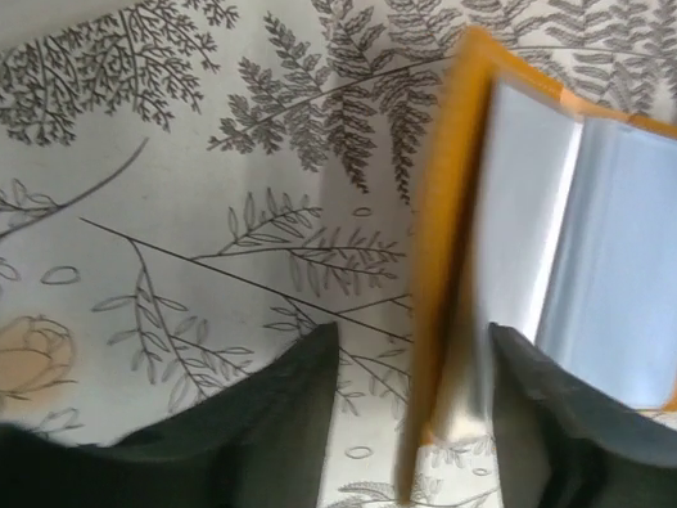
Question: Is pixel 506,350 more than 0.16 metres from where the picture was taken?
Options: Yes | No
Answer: No

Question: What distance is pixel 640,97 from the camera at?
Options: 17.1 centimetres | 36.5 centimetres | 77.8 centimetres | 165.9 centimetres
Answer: 17.1 centimetres

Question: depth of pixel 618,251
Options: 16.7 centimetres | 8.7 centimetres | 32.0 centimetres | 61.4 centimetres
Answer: 16.7 centimetres

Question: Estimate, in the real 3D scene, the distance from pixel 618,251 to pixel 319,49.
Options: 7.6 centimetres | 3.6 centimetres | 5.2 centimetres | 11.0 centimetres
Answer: 11.0 centimetres

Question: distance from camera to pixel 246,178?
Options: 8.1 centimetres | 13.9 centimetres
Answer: 13.9 centimetres

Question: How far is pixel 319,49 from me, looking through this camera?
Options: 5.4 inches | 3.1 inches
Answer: 5.4 inches

